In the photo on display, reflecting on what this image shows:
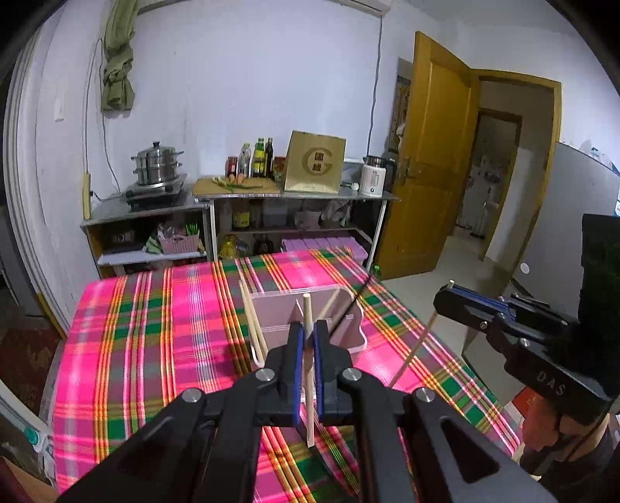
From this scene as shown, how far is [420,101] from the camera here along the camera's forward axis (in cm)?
113.0

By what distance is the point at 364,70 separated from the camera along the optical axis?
1.250 metres

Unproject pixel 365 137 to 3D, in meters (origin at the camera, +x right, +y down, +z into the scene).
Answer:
(0.440, -0.959, 1.561)

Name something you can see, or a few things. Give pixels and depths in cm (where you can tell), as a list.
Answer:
- wooden chopstick (309, 372)
- yellow door (434, 155): 139.0 cm
- pink utensil basket (349, 325): 32.8 cm

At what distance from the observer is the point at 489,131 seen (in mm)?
2421

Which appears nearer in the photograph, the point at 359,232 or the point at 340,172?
the point at 340,172

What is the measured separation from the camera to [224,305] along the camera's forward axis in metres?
0.476

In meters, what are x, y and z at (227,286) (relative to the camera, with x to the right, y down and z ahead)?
(-0.183, 0.049, 0.531)

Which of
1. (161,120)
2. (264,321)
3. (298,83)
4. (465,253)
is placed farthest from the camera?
(465,253)

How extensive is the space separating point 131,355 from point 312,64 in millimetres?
1744

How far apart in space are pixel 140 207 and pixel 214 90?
84.0 centimetres

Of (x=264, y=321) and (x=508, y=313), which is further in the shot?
(x=264, y=321)

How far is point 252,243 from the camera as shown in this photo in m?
1.647

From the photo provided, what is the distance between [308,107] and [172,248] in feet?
3.978

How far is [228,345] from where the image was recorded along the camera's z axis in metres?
0.391

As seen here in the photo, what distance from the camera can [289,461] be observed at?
0.771 feet

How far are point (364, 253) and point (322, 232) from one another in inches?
13.04

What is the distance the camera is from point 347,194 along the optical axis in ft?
4.262
